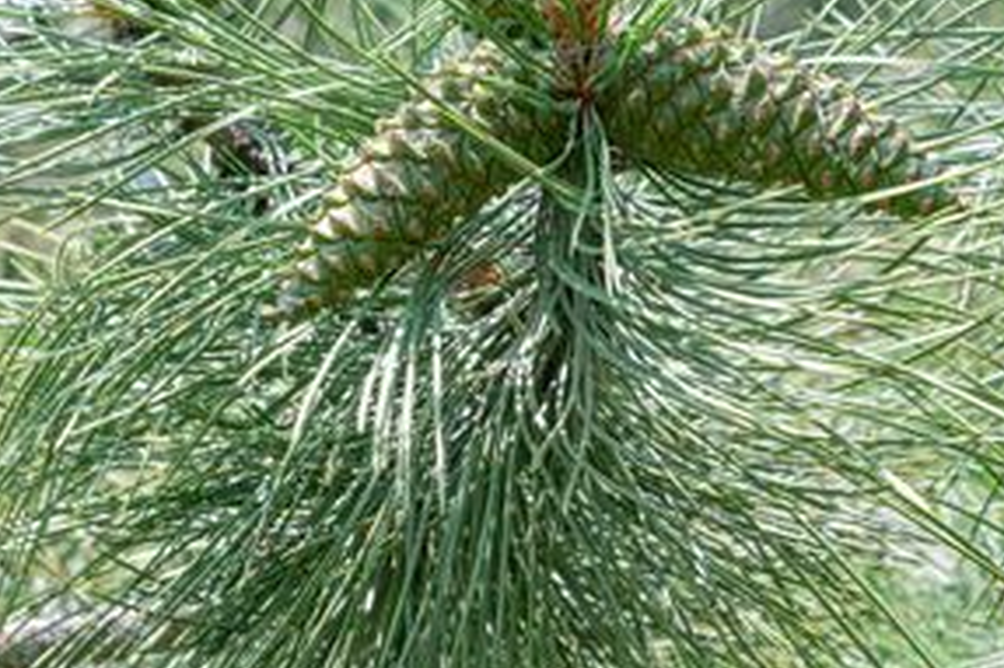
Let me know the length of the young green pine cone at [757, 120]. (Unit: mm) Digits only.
91
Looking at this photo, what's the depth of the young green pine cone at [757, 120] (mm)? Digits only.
1057
